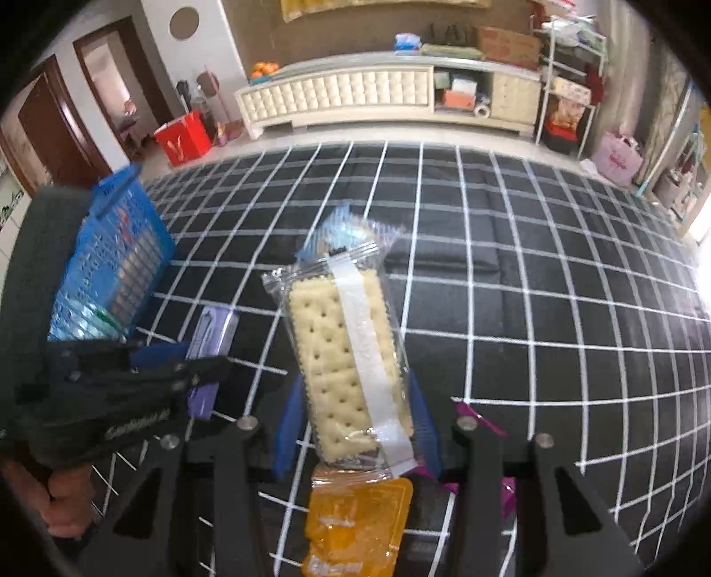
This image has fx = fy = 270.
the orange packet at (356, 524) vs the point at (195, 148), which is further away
The point at (195, 148)

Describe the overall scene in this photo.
A gripper is in the foreground of a home-like room, with a clear-wrapped pack of crackers between its jaws. Below is a black surface with a white grid, holding a blue basket and several small packets. In the background are a long pale cabinet, a white shelf rack and doorways on the left.

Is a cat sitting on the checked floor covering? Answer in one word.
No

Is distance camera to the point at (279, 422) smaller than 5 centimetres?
No

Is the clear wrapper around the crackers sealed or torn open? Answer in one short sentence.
The wrapper looks sealed.

